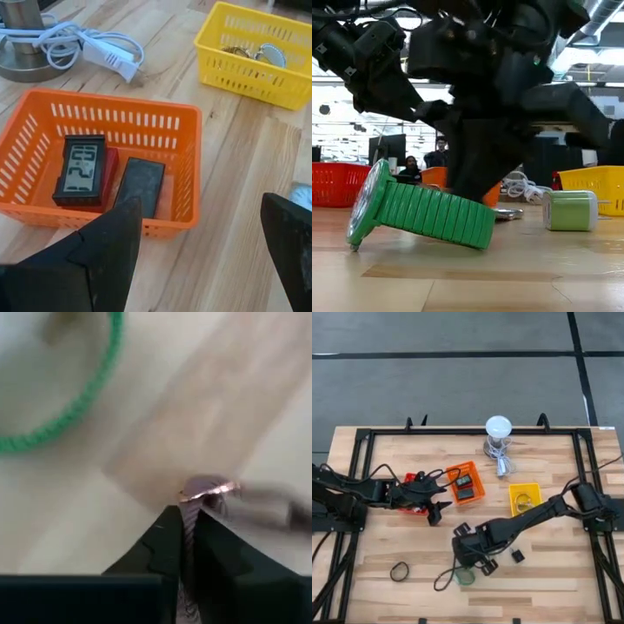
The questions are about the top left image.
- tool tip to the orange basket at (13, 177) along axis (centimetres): 10
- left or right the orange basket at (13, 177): left
